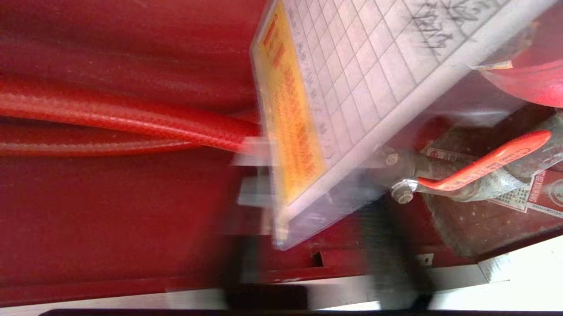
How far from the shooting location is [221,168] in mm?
273

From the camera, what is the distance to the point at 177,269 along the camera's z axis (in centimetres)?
21.0

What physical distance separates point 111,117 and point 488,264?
35.5cm

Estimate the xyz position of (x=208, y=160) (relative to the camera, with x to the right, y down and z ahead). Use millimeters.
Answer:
(-71, 1, 272)

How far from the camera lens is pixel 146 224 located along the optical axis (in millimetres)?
220

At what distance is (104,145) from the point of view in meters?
0.23

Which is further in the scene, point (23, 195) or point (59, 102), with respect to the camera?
point (23, 195)

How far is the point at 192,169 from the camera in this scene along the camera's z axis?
0.856 ft

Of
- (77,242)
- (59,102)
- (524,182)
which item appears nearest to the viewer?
(59,102)

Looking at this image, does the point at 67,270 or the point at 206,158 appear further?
the point at 206,158

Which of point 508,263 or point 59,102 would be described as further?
point 508,263

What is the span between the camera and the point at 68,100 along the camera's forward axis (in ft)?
0.49

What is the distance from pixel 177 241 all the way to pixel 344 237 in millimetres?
156

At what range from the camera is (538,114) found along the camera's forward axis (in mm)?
241

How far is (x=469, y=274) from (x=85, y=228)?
0.34 meters

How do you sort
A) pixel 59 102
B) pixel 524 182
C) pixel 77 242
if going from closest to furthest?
pixel 59 102
pixel 77 242
pixel 524 182

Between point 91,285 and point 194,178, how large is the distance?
10.7cm

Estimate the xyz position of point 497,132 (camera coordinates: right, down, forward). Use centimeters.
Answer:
(20.0, -2.6, 26.8)

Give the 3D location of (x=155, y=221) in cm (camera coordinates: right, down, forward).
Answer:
(-10.0, 4.9, 22.3)

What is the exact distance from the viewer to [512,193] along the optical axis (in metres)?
0.29

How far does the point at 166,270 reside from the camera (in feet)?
0.68

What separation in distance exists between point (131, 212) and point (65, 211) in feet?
0.14

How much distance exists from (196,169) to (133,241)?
80mm
